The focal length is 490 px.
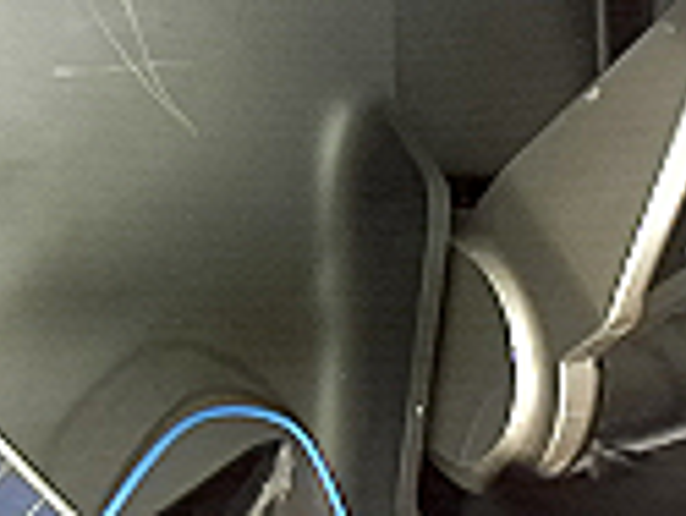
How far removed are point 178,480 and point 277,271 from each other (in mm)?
98

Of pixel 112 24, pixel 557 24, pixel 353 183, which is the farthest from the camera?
pixel 557 24

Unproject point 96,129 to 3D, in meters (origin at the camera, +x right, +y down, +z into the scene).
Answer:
(-0.093, -0.049, 0.188)

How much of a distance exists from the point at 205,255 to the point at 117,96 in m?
0.070

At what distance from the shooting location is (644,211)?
0.513 ft

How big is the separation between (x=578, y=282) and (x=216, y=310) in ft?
0.471

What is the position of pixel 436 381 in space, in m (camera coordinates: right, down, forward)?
(0.043, 0.057, 0.225)

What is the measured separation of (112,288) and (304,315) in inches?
3.25

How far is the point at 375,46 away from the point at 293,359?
0.152m

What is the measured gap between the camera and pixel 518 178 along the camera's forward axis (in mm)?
193

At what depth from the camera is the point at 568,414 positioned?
0.575 ft

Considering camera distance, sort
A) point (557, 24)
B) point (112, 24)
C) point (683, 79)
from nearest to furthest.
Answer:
point (683, 79) < point (112, 24) < point (557, 24)

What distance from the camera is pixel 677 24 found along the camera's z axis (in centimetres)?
15.5

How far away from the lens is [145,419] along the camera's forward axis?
0.659 feet

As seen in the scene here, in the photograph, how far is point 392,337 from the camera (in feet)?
0.722

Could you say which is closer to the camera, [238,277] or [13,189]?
[13,189]

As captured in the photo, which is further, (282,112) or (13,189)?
(282,112)

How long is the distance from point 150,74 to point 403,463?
0.199 metres

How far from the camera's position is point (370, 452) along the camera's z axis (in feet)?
0.763

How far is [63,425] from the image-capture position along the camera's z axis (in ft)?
0.608

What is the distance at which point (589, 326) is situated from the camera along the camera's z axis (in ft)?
0.548

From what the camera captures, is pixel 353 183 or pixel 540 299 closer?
pixel 540 299

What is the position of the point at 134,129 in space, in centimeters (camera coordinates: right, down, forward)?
(-8.1, -5.0, 19.4)
